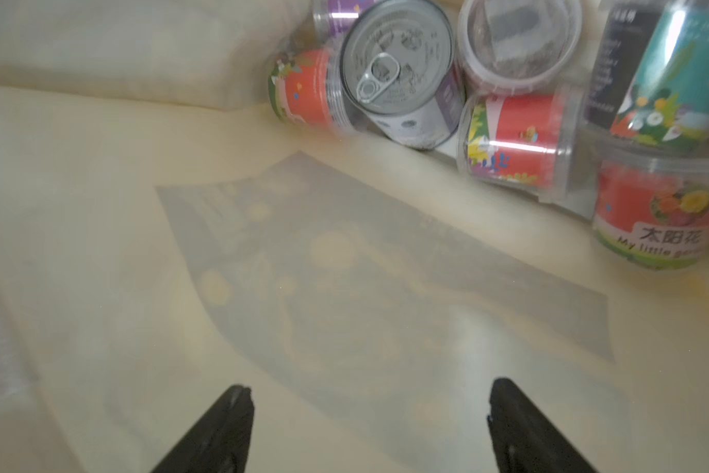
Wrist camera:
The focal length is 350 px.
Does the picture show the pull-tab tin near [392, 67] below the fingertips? no
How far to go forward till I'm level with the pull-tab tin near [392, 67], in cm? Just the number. 17.2
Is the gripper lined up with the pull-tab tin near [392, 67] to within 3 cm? no
